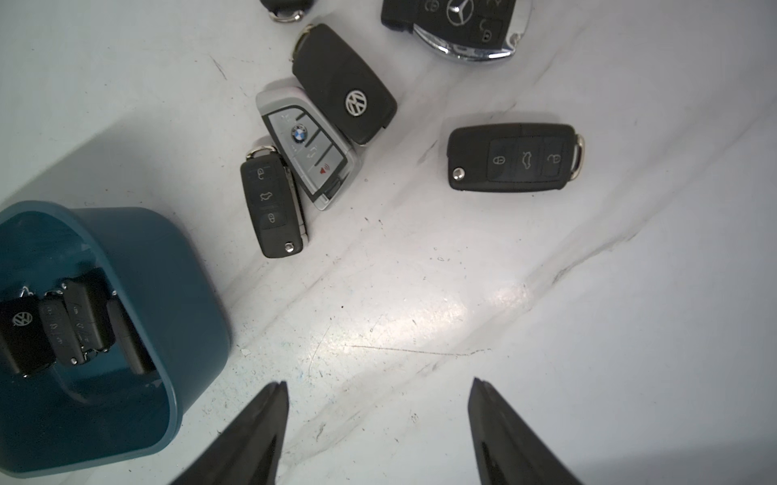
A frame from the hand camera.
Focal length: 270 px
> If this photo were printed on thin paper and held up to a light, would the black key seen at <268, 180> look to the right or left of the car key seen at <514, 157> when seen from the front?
left
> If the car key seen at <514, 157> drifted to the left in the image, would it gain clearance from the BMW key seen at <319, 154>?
no
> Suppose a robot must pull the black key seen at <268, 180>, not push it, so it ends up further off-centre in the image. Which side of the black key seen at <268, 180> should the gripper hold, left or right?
left
